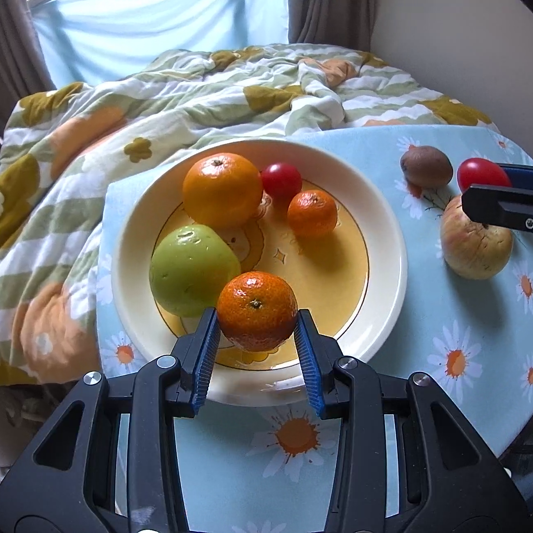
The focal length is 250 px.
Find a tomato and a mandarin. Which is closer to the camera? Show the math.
Tomato: pixel (281, 178), depth ≈ 18.8 cm
Mandarin: pixel (256, 306), depth ≈ 10.2 cm
Compare the depths: 10.2 < 18.8
Closer to the camera: mandarin
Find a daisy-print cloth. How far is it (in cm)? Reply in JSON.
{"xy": [461, 345], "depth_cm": 14.4}
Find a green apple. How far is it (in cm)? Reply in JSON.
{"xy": [192, 263], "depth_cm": 12.9}
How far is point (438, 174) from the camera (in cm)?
19.8
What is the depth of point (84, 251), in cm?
42.9
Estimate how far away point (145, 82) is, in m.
0.598
